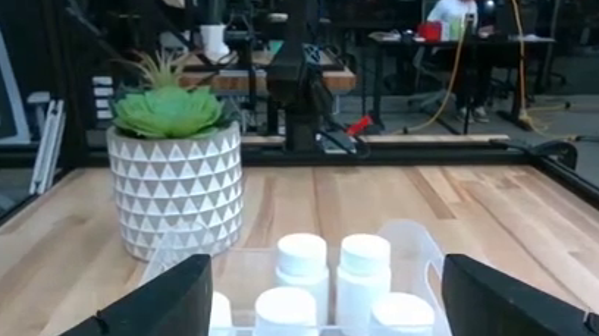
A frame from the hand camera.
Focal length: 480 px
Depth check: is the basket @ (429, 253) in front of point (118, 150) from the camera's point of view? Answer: Yes.
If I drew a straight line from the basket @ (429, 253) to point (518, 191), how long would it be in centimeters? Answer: 39
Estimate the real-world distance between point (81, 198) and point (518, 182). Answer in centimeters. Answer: 61
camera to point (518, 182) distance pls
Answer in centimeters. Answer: 69
